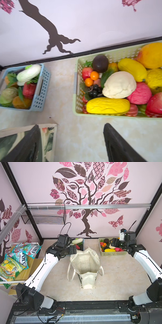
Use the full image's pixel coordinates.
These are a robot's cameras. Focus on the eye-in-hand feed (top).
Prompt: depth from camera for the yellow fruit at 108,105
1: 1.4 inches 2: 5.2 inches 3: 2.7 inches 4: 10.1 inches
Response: 4

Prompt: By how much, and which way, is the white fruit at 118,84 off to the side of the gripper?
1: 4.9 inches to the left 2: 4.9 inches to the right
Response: 2

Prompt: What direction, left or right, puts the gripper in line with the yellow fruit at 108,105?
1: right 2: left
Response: 1

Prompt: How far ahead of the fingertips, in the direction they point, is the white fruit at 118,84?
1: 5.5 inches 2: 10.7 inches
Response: 1

